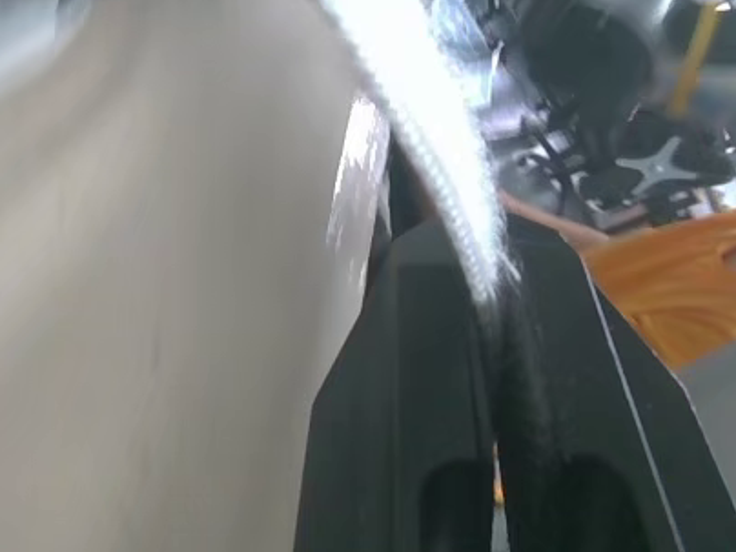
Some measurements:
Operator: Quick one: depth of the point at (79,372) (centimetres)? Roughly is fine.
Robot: Its depth is about 17 cm.
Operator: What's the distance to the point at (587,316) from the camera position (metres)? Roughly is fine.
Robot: It's roughly 0.07 m from the lens.
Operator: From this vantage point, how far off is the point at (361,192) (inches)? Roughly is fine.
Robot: It's 13 in away.
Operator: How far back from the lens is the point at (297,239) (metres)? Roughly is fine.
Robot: Approximately 0.26 m.
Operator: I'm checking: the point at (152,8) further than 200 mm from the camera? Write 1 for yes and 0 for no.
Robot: 1
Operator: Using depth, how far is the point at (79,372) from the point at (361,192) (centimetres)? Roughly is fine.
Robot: I'd say 17 cm.
